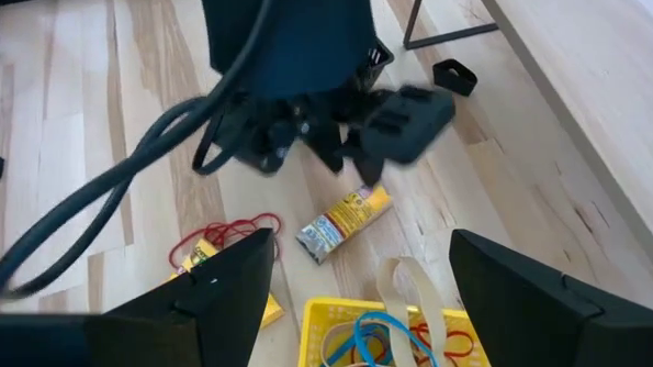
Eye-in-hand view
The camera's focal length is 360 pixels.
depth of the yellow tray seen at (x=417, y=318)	28 cm
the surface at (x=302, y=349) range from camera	26 cm
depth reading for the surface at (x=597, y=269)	33 cm
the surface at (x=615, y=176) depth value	21 cm
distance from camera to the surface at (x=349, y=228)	33 cm
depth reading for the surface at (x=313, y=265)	34 cm
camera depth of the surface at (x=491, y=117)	40 cm
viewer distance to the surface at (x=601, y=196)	36 cm
